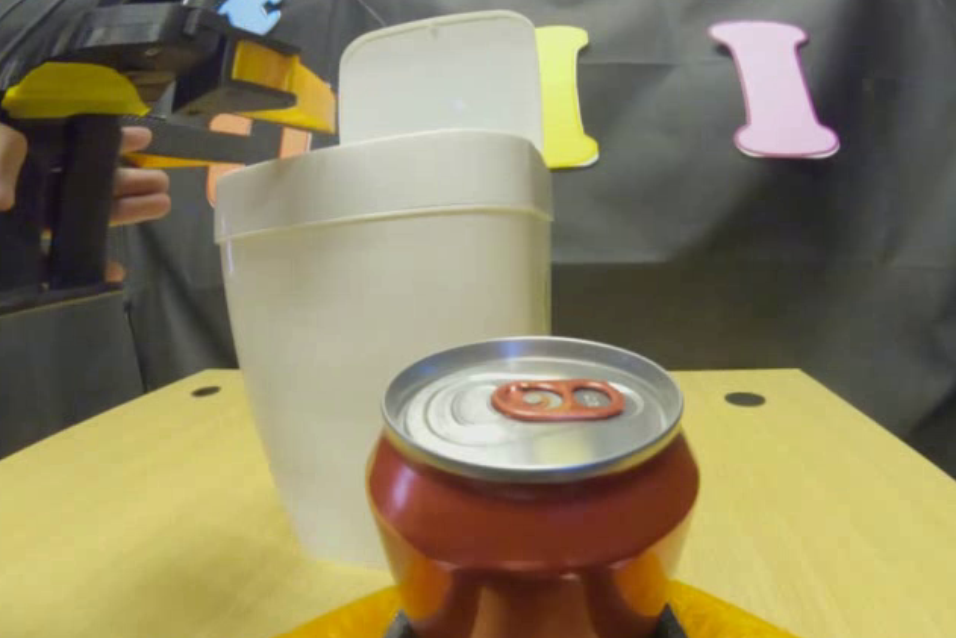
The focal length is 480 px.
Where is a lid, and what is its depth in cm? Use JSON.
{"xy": [531, 409], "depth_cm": 8.8}
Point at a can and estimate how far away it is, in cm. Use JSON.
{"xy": [531, 470], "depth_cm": 7.1}
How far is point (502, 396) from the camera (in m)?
0.09
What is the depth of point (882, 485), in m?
0.36
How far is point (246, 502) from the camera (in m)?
0.37
